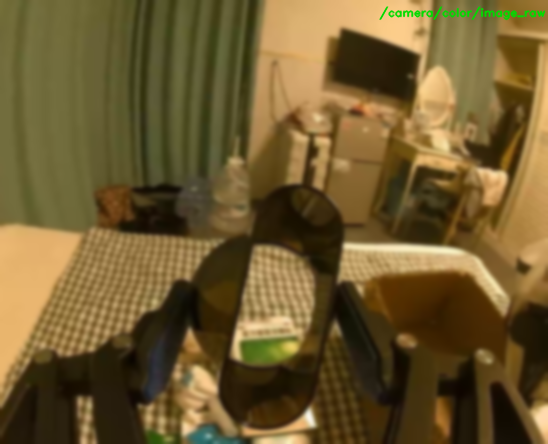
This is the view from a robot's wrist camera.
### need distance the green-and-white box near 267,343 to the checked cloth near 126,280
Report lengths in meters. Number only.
0.32

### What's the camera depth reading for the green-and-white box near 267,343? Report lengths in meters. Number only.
0.36

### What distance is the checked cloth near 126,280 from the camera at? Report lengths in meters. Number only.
0.50

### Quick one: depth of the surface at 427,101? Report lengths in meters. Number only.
1.97

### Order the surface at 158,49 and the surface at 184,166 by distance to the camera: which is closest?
surface at 158,49

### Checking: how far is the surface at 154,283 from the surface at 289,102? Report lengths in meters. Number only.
1.81

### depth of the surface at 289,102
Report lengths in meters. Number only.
1.98

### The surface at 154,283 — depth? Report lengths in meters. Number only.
0.51

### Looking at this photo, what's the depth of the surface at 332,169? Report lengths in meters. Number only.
1.84

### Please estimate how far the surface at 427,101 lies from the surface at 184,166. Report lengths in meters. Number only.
2.07

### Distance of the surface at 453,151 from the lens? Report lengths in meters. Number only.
1.94

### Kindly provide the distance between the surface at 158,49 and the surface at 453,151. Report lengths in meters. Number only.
2.41

